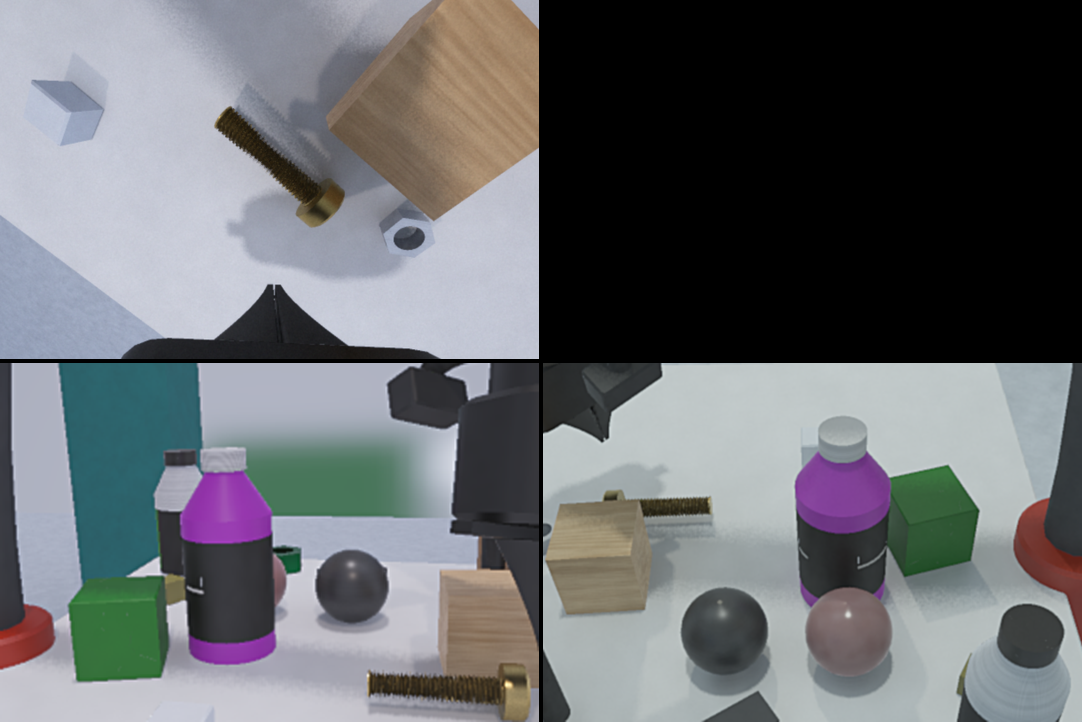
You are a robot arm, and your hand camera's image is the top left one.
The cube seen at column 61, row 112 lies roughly 16.3 centimetres from the fingertips.
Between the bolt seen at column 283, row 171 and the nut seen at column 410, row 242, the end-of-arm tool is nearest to the bolt.
